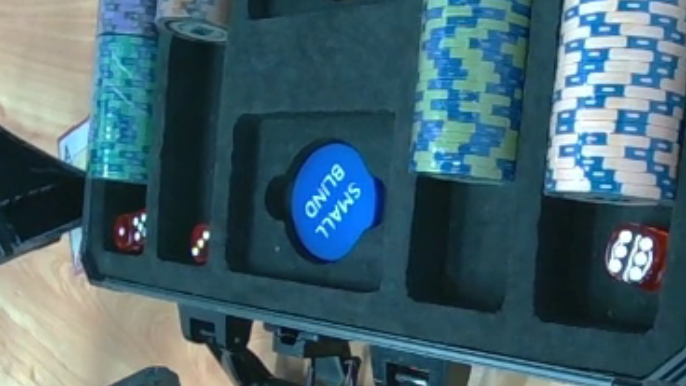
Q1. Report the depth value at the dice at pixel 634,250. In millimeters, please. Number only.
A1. 239

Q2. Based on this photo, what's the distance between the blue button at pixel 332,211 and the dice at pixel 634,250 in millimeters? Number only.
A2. 138

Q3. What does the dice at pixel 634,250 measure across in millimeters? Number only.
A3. 18

